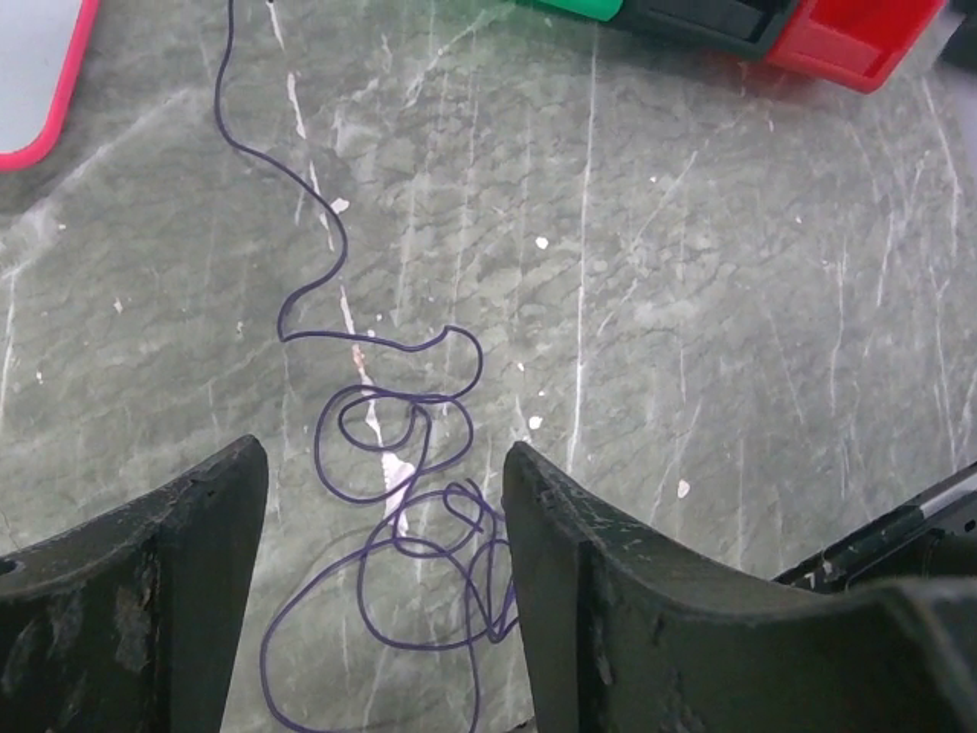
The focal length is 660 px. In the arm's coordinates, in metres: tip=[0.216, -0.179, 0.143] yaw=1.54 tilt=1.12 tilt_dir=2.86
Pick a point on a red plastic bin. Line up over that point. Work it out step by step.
Red plastic bin: at (846, 41)
Where the gripper would land: (245, 464)
Gap right in the image ~ 0.351 m
Gap up in the image ~ 0.272 m
Image right, in the arm's axes = (cos(yaw), sin(yaw)) = (cos(1.54), sin(1.54)) = (0.031, 1.000)
Image up, in the arm's axes = (-sin(yaw), cos(yaw)) = (-1.000, 0.031)
Move = gap right * image right + gap up * image up = 0.351 * (0.031, 1.000) + 0.272 * (-1.000, 0.031) = (-0.261, 0.359) m
Goal = tip + move = (0.216, -0.179) + (-0.261, 0.359) = (-0.045, 0.180) m
Distance to move = sqrt((-0.261)**2 + 0.359**2) = 0.444 m
Lined up before moving (within 0.02 m)? 0.444 >= 0.02, so no
